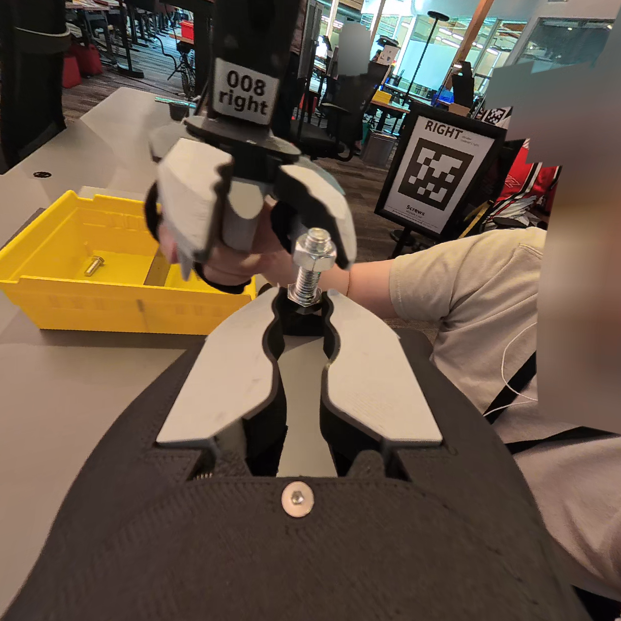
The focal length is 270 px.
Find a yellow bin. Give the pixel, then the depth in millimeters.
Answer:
(88, 301), 327 millimeters

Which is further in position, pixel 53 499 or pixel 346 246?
pixel 53 499

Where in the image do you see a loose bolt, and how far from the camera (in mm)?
(94, 265), 439 mm

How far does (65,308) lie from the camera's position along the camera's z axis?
0.33 metres

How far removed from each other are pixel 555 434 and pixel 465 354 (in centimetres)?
12.5

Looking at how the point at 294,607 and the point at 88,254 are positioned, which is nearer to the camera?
the point at 294,607

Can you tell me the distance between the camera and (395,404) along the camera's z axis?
7.2 centimetres

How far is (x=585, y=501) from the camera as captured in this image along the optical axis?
26.7cm

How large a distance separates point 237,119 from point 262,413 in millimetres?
206

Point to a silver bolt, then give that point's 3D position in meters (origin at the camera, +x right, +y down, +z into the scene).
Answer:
[306,279], at (-0.002, -0.013, 0.116)

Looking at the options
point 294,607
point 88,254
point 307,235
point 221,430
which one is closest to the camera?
point 294,607

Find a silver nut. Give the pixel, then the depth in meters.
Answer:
(315, 256), 0.105 meters

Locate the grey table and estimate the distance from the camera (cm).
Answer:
(53, 372), 32.4 cm

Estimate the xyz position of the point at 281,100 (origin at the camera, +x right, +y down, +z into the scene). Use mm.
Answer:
(-197, -1432, 1849)

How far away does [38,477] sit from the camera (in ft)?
0.84

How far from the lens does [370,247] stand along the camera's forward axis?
88.32 inches

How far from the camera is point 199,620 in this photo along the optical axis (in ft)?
0.12

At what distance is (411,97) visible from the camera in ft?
15.84

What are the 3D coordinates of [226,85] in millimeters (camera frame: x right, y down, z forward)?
(-54, -143, 171)

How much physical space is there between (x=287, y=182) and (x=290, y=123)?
2215mm

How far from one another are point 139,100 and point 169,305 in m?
1.52

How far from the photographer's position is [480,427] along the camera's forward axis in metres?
0.07
